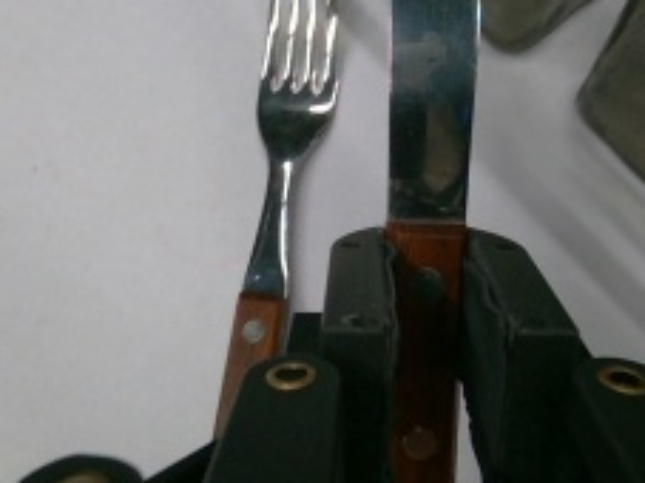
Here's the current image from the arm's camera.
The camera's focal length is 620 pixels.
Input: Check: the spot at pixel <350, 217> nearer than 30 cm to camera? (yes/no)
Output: Yes.
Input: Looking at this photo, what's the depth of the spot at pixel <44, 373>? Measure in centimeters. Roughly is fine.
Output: Approx. 18 cm.
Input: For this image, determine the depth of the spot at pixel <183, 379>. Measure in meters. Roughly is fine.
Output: Approx. 0.17 m.
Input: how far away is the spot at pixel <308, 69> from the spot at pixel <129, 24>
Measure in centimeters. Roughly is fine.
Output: Approx. 6 cm.
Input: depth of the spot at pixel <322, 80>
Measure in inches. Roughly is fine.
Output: Approx. 7 in.
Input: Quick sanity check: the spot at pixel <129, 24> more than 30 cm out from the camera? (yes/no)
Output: No.
